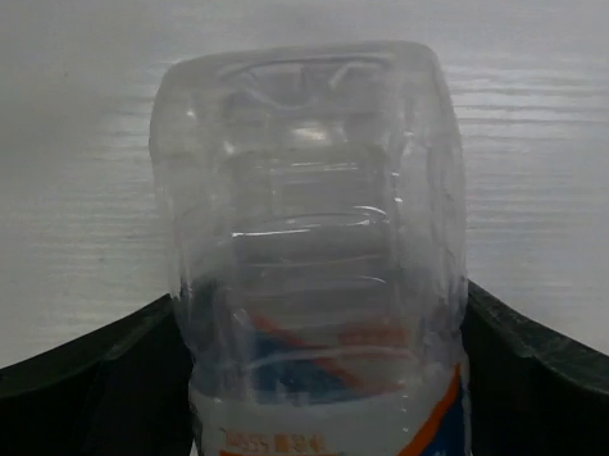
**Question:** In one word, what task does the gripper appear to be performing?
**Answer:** Grasping

**Question:** How far does the camera sit from the white tabletop at (604, 112)? (in cm)
**Answer:** Roughly 15.2 centimetres.

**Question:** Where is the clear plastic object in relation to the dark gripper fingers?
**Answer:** Between the gripper fingers

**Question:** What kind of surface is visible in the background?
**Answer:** A pale, whitish surface with faint lines

